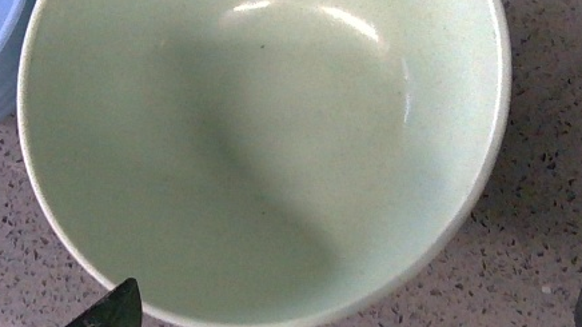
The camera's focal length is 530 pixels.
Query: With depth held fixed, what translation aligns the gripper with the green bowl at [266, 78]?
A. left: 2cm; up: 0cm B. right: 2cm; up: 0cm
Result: A
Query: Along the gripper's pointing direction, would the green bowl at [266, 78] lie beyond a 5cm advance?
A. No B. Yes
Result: B
